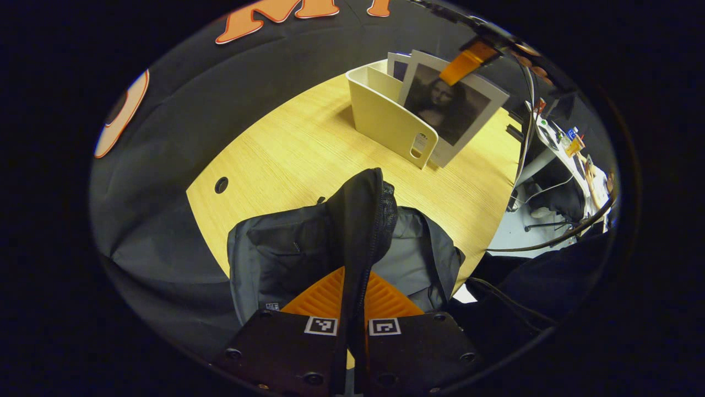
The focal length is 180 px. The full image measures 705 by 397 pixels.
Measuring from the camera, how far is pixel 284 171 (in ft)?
1.36

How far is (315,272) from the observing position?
275 millimetres

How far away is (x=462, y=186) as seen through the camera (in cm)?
36.8

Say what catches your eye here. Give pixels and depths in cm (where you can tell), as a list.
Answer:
- wooden table [298, 149]: 43.5 cm
- cream bookshelf [385, 118]: 32.2 cm
- chair [543, 226]
- portrait cover [451, 110]: 21.8 cm
- black schoolbag [286, 253]: 28.1 cm
- cable [510, 299]

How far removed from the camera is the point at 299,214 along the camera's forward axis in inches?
12.38

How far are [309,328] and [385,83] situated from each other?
0.46 metres

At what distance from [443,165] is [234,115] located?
0.61m

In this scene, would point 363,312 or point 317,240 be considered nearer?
point 363,312

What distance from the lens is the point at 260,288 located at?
0.25 metres

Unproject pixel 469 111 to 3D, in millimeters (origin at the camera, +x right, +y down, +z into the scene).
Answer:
(183, -159, 193)

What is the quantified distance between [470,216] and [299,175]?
423 millimetres

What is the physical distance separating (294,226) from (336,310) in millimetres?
241

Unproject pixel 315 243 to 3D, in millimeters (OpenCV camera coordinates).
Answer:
(-62, 83, 293)

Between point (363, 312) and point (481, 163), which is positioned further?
point (481, 163)

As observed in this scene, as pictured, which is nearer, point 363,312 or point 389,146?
point 363,312

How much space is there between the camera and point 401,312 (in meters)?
0.08

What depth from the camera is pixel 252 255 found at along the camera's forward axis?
26.8cm

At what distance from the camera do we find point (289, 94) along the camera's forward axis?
49.1 cm
